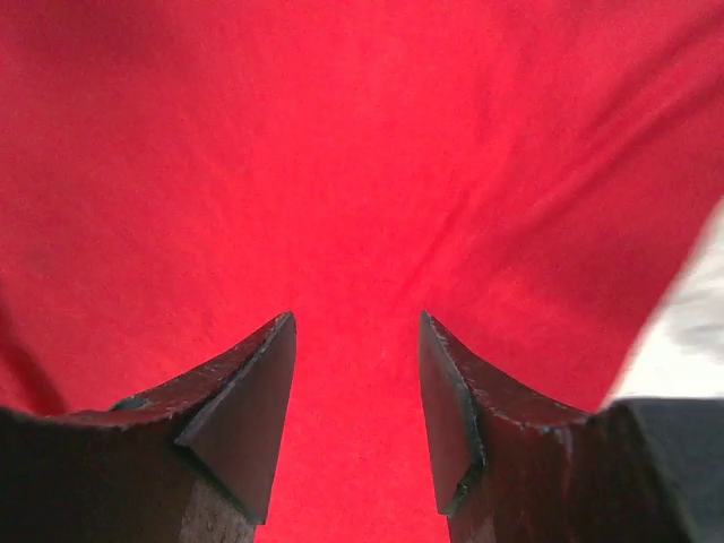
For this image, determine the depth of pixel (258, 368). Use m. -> 0.102 meters
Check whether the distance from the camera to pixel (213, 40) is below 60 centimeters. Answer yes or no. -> yes
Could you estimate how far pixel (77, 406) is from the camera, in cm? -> 35.7 centimeters
